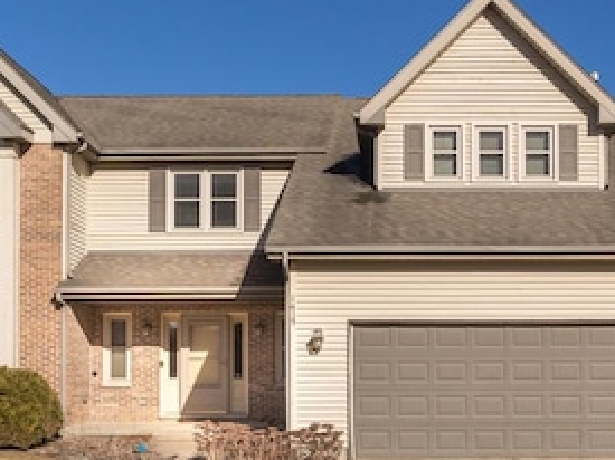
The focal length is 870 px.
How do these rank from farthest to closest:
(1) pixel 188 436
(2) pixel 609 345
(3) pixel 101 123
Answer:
(3) pixel 101 123
(1) pixel 188 436
(2) pixel 609 345

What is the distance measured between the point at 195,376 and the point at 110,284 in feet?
8.89

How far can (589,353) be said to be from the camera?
14349 mm

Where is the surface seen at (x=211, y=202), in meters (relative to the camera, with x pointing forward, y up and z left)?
(18.99, 0.60, 2.03)

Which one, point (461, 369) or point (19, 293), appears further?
point (19, 293)

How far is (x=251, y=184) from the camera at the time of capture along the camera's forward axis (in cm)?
1892

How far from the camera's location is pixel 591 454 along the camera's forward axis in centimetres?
1414

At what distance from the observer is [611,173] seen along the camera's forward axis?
16.9 meters

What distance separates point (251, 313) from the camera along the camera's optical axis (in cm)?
1827

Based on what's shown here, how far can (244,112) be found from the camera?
2112 centimetres

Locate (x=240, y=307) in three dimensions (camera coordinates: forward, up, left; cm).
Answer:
(1820, -160, 136)

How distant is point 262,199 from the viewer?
18.9m

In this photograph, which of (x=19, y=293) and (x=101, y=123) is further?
(x=101, y=123)

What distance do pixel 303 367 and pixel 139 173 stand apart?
6.79m

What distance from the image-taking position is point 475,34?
1645cm

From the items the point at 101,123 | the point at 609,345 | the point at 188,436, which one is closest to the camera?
the point at 609,345

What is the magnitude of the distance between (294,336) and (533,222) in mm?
4611

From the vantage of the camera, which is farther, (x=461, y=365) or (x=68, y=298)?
(x=68, y=298)

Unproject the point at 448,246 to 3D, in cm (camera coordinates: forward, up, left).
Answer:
(1428, -28, -235)

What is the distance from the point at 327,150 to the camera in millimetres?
18935

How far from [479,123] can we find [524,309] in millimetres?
3914

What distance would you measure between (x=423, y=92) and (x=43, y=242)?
7.83 m

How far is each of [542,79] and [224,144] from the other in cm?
686
